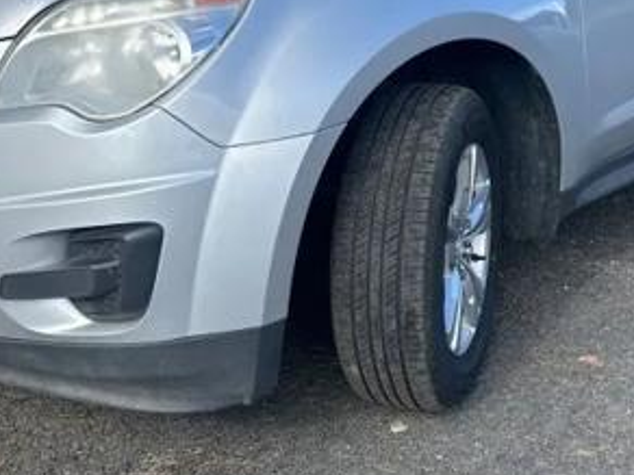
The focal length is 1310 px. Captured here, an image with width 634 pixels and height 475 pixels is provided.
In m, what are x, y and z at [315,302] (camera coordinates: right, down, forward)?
(0.00, 0.17, 3.56)

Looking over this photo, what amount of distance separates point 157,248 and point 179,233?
0.06 meters

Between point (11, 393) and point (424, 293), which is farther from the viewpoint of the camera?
point (11, 393)

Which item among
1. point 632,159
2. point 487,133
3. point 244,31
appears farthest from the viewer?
point 632,159

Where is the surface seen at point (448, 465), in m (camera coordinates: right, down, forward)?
(0.32, 0.55, 3.22)

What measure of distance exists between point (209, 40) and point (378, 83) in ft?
1.50

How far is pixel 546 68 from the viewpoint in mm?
3605

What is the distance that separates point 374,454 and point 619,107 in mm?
1403

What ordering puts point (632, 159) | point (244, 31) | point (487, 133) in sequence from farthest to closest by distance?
point (632, 159) → point (487, 133) → point (244, 31)

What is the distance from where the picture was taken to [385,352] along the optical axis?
3215 mm

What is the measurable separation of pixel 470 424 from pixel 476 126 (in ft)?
2.53

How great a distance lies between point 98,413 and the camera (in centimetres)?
361

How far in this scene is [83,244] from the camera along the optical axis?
288 centimetres

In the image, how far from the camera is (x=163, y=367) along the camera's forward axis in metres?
2.96

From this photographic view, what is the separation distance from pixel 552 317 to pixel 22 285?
1.79 metres

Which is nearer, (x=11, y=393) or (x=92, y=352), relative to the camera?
(x=92, y=352)

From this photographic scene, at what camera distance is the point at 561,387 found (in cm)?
359

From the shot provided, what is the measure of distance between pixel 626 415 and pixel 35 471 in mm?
1495

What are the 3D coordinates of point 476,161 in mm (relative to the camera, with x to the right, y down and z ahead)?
(424, -202, 3474)

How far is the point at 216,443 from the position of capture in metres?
3.41

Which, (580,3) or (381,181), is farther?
(580,3)

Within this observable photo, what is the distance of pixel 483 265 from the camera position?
11.8ft

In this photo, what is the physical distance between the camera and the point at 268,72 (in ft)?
9.41
